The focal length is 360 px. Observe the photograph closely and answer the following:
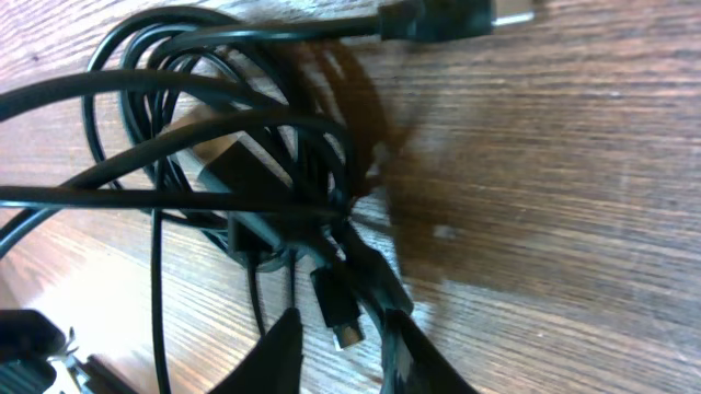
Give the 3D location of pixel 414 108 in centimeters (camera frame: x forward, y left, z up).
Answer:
(8.8, -1.7, 2.2)

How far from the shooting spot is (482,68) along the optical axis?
0.250 feet

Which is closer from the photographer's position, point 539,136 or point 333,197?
point 539,136

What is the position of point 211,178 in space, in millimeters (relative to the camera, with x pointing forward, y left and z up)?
(97, 37, 5)

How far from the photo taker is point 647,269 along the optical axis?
0.241 ft

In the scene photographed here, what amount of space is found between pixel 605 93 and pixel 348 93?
5.8cm

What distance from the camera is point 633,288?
0.250ft

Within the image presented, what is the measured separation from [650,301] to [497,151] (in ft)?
0.148

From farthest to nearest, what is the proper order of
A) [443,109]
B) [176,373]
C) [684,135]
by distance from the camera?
[176,373], [443,109], [684,135]

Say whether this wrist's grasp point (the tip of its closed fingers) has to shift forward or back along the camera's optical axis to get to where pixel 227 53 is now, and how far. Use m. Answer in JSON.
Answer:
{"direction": "forward", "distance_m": 0.018}

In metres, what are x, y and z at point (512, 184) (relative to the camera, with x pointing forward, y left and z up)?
(0.082, -0.038, 0.003)

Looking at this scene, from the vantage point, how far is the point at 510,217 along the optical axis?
85 mm

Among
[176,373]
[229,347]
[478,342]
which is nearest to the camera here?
[478,342]

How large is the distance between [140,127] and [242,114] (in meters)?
0.059

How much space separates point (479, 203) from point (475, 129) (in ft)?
0.061

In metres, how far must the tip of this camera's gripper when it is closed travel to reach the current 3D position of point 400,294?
0.019

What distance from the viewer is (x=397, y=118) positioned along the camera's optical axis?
92 millimetres

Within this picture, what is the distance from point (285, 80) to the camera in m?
0.101

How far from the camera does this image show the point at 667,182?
0.066 m

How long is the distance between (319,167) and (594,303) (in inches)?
3.01

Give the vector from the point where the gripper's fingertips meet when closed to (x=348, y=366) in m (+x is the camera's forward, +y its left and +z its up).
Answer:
(0.052, -0.001, -0.036)

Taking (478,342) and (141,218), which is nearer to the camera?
(478,342)

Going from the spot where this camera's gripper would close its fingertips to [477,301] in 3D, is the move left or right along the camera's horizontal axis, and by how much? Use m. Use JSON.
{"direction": "right", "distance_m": 0.037}

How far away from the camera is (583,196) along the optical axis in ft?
0.246

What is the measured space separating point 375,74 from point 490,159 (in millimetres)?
35

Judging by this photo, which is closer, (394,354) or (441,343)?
(394,354)

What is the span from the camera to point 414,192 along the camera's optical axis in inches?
3.84
